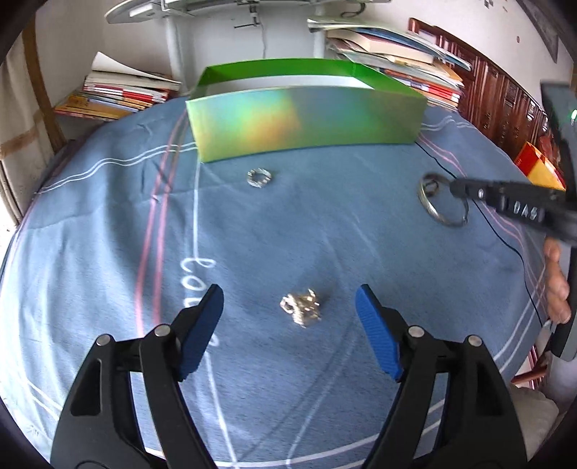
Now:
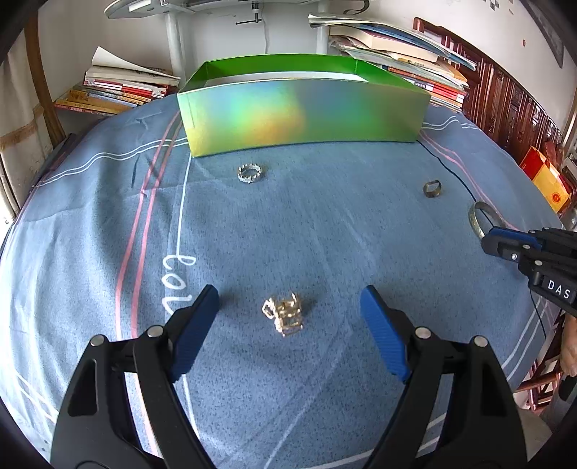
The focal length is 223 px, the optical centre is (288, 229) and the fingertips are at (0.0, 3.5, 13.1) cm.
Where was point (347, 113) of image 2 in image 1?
[349, 118]
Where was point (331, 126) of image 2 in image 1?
[334, 131]
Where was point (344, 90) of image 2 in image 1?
[346, 97]
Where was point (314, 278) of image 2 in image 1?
[326, 275]
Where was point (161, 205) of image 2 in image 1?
[174, 210]
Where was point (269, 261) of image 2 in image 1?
[285, 261]
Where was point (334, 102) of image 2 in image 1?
[336, 108]
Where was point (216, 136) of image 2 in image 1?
[224, 142]
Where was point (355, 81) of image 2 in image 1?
[356, 88]
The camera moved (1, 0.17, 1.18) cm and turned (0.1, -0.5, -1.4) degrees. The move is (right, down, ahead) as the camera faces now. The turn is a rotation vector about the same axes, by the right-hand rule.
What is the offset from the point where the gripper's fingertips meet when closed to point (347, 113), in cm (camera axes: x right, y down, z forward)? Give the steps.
Match in image 1: (349, 118)
Lens distortion: too large to triangulate
Estimated depth ≈ 20.0 cm
Right of the camera ≈ 6.1 cm
Down from the camera ≈ -11.9 cm
Offset = (right, down, depth) - fingertips = (6.1, -11.9, 20.0) - (0.0, 3.5, 13.1) = (6.1, -15.4, 6.9) cm
Between the fingers? no
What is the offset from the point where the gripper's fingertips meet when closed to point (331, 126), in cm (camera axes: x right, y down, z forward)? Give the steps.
Match in image 1: (334, 131)
Lens distortion: small
Without the rotation = (334, 131) rotated by (-0.1, 0.5, 1.4) degrees = (338, 132)
Shift in x = 338 - 331 = 7 px, too small to triangulate
Estimated depth ≈ 21.1 cm
Right of the camera ≈ 4.5 cm
Down from the camera ≈ -10.6 cm
Offset = (right, down, depth) - fingertips = (4.5, -10.6, 21.1) - (0.0, 3.5, 13.1) = (4.5, -14.1, 8.0) cm
Between the fingers? no
